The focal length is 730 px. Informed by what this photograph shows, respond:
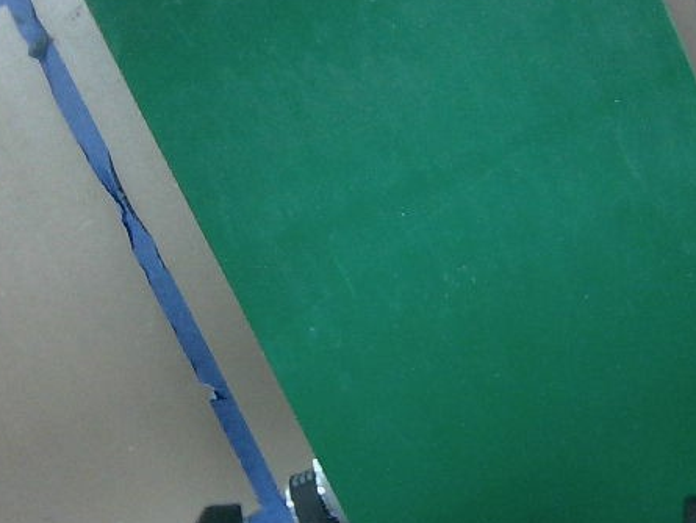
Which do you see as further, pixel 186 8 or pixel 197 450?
pixel 197 450

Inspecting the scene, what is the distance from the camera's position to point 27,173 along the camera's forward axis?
0.302m

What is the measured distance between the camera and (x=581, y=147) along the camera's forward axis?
204 mm

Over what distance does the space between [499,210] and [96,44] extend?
0.178m

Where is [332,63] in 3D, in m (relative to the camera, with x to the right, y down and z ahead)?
(-0.004, -0.057, 0.211)

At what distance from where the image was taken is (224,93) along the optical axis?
21.5cm

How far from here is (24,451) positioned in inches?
12.65

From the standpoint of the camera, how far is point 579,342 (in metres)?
0.212

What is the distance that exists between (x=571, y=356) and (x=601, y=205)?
46 mm

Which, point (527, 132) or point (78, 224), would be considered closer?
point (527, 132)

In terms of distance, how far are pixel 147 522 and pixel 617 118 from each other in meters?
0.252

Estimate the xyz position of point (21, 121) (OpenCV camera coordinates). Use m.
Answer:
(-0.130, -0.056, 0.299)

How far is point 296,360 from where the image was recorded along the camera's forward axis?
8.77 inches

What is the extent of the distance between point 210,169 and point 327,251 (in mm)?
42

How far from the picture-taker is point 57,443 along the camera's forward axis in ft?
1.046

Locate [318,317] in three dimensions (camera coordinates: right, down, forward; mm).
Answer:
(-9, 17, 221)

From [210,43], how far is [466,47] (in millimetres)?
74

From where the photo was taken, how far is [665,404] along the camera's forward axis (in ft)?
0.692

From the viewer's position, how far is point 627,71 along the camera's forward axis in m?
0.199

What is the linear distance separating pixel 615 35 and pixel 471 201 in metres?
0.061
